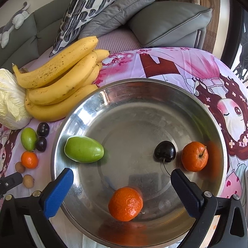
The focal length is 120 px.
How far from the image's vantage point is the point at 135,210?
9.6 centimetres

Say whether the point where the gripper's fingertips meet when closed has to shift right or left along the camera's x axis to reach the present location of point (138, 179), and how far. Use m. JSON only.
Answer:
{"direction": "right", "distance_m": 0.021}

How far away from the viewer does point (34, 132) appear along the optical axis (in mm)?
191

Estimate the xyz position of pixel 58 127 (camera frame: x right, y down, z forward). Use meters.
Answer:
(-0.129, 0.004, 0.205)

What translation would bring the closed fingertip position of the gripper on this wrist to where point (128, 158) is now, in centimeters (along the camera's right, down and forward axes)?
(0.8, 0.0, 3.1)

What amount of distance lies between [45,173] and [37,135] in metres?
0.087

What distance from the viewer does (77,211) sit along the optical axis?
10.9cm

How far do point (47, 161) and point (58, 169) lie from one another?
6.4cm

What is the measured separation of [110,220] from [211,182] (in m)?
0.139

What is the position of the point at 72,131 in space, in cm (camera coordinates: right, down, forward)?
(-8.0, 1.0, 16.8)

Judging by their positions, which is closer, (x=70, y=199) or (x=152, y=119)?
(x=70, y=199)

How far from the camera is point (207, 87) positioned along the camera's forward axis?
19.1 cm

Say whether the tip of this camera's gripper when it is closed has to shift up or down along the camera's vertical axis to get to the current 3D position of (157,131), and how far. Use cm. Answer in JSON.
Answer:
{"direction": "up", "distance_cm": 3.8}

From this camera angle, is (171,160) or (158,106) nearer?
(171,160)

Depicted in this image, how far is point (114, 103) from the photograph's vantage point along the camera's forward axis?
7.62 inches

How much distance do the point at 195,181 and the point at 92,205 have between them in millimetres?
144

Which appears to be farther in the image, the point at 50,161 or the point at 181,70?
the point at 181,70

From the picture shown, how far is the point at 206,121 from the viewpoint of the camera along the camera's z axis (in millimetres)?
135

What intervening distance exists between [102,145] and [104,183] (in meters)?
0.056

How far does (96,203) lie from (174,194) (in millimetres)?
105

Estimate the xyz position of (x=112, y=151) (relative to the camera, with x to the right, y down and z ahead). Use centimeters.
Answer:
(-1.7, 3.9, 16.5)

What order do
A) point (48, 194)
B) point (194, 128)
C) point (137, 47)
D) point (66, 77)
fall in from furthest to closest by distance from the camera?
point (137, 47), point (66, 77), point (194, 128), point (48, 194)

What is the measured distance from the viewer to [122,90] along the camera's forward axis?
0.186 m

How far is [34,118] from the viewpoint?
0.759ft

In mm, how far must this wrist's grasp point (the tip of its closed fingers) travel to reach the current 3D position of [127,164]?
28

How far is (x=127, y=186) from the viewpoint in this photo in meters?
0.138

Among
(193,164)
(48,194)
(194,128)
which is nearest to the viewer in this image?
(48,194)
